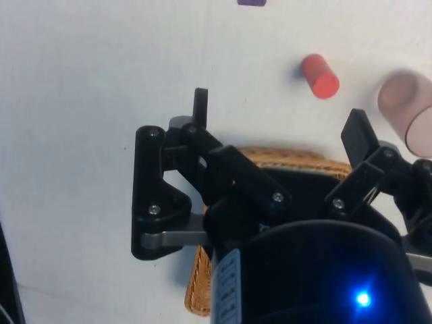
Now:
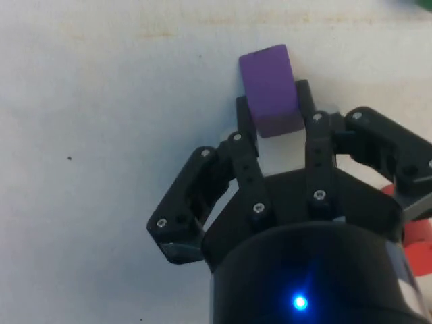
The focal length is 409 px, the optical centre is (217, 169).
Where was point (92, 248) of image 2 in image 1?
[105, 79]
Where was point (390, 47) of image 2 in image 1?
out of view
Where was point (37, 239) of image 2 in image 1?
[64, 65]
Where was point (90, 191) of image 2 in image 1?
[118, 30]
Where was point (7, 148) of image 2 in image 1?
out of view
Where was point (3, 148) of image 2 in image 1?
out of view
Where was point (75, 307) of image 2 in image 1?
[75, 132]
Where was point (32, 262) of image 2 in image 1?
[53, 85]
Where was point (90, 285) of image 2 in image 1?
[93, 113]
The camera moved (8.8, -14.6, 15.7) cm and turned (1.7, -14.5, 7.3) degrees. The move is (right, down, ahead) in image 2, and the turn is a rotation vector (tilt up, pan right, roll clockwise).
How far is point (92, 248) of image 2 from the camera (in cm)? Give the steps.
In image 1: (105, 79)
Lens distortion: small
With the camera's turn undone = (105, 79) rotated by (-1.7, 14.5, -7.3) degrees = (202, 103)
Shift in y = 103 - 248 = -145 px
Pixels from centre = 103 - 169 = -66 px
Depth = (focal length * move down - pixels from centre * move ahead) / shift = (409 * (-14.6) - (-66) * 15.7) / (-145) = (-5971.4 - (-1036.2)) / (-145) = -4935.2 / (-145) = 34.0 cm
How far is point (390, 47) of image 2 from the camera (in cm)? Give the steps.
In image 1: out of view, so can't triangulate
Depth by eye ~ 23.5 cm
